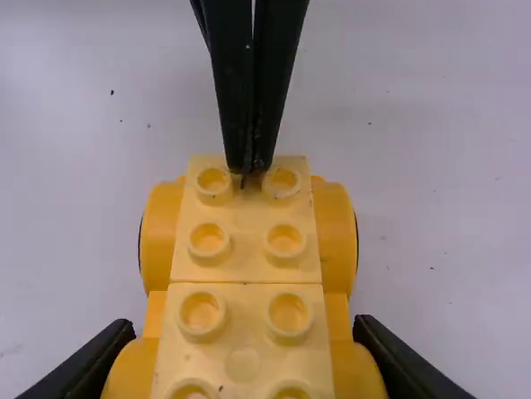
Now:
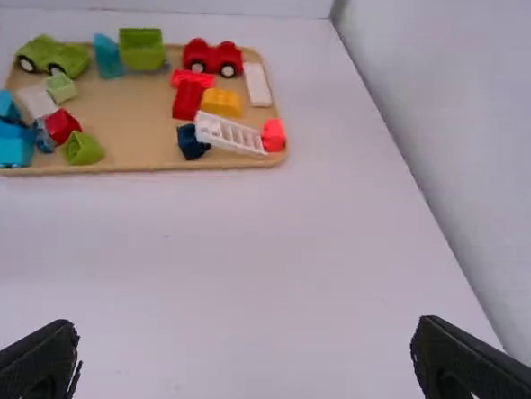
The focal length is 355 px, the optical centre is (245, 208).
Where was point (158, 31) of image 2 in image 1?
out of view
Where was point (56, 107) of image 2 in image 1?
out of view
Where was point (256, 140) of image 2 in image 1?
out of view
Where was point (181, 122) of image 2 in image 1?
out of view
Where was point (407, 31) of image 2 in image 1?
out of view
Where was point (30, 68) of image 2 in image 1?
out of view
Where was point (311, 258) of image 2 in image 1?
out of view
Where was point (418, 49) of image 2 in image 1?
out of view
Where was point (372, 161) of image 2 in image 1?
out of view
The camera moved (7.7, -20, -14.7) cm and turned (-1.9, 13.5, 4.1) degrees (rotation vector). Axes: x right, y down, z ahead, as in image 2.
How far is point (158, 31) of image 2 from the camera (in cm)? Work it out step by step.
Same point in image 1: out of view, so can't triangulate
Depth ≈ 54.2 cm
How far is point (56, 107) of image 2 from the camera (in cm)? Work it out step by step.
Same point in image 1: out of view, so can't triangulate
Depth ≈ 46.5 cm
